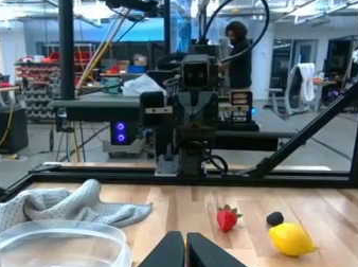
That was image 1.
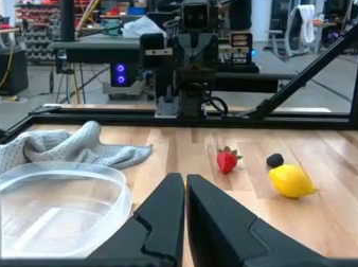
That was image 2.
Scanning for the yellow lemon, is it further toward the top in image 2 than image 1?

yes

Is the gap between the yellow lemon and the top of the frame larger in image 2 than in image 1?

no

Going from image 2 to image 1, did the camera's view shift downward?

no

